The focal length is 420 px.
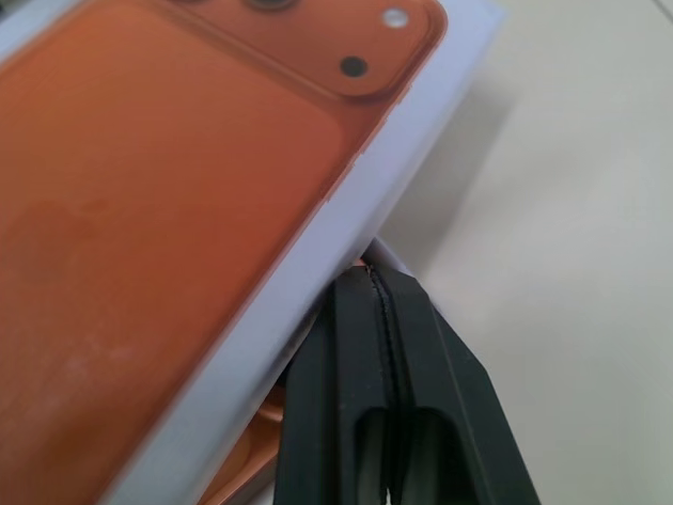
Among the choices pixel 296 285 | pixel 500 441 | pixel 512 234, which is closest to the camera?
pixel 500 441

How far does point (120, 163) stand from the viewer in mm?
84

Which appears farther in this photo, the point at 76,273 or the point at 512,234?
the point at 512,234

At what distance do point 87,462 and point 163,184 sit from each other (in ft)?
0.165

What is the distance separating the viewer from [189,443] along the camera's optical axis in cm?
6.9

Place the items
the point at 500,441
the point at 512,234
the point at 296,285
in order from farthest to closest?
the point at 512,234
the point at 296,285
the point at 500,441

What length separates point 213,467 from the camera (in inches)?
2.80

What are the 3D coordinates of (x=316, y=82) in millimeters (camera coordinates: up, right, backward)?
(38, -4, -94)

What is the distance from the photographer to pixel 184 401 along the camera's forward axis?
7.1 cm

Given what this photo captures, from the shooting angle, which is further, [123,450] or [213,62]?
[213,62]

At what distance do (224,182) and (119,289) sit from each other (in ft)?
0.092

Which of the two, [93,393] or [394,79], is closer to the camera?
[93,393]

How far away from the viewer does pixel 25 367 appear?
70 mm

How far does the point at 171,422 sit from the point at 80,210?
4.3 centimetres

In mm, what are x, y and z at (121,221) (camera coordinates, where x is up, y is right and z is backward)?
(6, -41, -80)

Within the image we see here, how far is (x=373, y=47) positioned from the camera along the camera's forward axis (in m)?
0.097

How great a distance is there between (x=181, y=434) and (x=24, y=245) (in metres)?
0.045

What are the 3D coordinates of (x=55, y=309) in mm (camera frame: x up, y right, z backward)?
(-10, -50, -73)

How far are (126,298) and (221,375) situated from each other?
22 mm

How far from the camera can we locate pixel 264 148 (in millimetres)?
87

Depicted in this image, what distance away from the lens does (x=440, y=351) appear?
0.211 feet

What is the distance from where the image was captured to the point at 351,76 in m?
0.095
